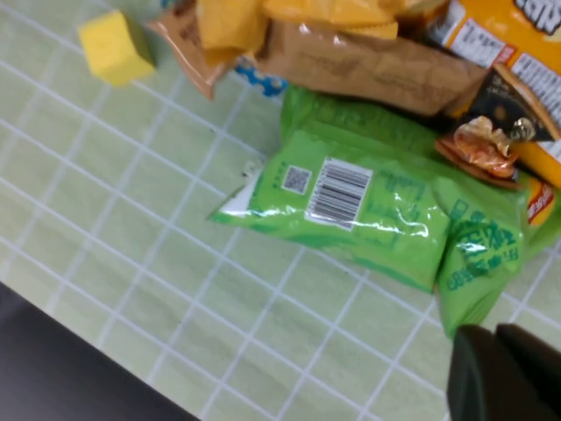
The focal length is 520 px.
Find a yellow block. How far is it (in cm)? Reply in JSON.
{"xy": [114, 41], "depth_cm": 37.1}
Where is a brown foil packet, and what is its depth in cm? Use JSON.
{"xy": [401, 74], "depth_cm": 31.6}
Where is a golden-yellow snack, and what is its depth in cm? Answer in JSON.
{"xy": [232, 25], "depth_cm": 27.7}
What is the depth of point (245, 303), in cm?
38.8
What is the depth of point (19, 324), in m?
0.43
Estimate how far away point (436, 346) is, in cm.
36.6
